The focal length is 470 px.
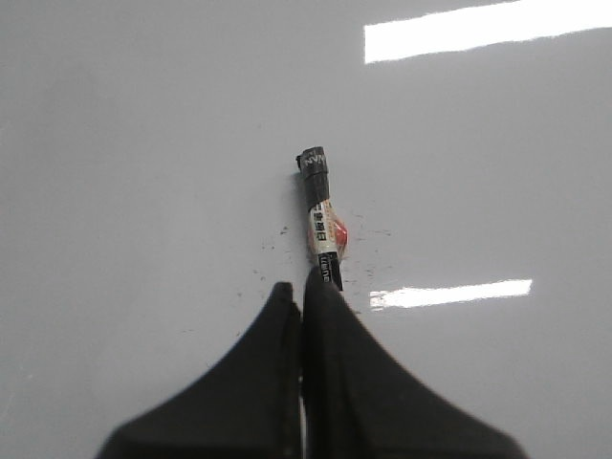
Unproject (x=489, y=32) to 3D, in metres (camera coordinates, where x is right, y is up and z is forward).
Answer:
(0.151, 0.146, 0.393)

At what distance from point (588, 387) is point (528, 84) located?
229 mm

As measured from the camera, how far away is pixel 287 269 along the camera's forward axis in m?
0.35

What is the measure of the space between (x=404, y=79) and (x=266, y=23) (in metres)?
0.13

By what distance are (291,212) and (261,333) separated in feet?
0.90

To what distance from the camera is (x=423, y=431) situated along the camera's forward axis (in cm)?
6.0

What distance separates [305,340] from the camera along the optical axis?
0.370ft

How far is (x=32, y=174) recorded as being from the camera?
0.39 meters

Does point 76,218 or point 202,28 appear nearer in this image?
point 76,218

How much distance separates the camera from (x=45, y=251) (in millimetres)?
372

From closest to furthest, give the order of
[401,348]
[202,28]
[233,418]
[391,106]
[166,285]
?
[233,418] < [401,348] < [166,285] < [391,106] < [202,28]

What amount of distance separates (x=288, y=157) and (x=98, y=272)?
0.17 m

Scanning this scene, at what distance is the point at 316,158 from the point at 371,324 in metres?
0.13

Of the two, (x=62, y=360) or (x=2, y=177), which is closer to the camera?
(x=62, y=360)

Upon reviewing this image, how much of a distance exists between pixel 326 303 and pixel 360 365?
0.03 meters

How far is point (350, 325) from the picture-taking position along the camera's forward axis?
9.6 cm

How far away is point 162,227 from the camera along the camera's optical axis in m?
0.37

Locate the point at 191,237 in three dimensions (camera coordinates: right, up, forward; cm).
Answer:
(-9.0, -2.3, 36.7)

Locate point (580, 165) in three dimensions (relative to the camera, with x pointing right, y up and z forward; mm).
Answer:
(208, 32, 359)

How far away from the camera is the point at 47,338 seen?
1.164ft

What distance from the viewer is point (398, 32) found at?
1.307 feet

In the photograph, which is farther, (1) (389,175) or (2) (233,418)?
(1) (389,175)

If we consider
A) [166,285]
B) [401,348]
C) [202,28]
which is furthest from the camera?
[202,28]
